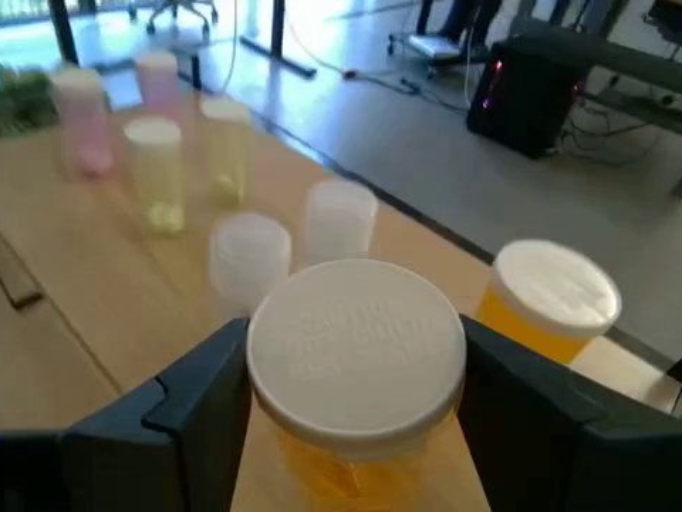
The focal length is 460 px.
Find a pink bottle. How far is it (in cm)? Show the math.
Location: (80, 98)
Endpoints: (74, 69), (94, 175)
Size in pixels = sqrt((94 - 74)^2 + (175 - 69)^2) = 108 px
True size: about 6.3 cm
Depth = focal length * true size / size in pixels = 460 * 6.3 / 108 = 26.8 cm
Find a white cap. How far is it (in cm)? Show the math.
Location: (358, 347)
Endpoints: (257, 311), (454, 399)
Size in pixels = sqrt((454 - 257)^2 + (399 - 311)^2) = 216 px
True size: about 4.3 cm
Depth = focal length * true size / size in pixels = 460 * 4.3 / 216 = 9.2 cm
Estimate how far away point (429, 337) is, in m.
0.092
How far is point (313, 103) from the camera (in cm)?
270.6
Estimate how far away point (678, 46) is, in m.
2.515
